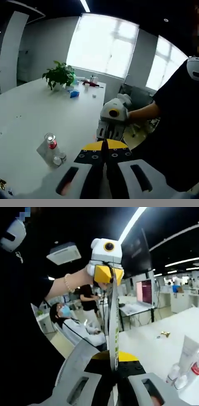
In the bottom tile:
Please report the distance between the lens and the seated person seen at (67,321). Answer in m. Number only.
0.777
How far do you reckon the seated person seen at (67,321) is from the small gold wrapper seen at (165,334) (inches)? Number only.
31.6
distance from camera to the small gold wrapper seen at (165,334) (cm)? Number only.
41.8
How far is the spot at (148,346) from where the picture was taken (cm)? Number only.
37.5
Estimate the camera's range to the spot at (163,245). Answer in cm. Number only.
211.5
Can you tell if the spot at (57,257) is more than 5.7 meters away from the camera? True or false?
false
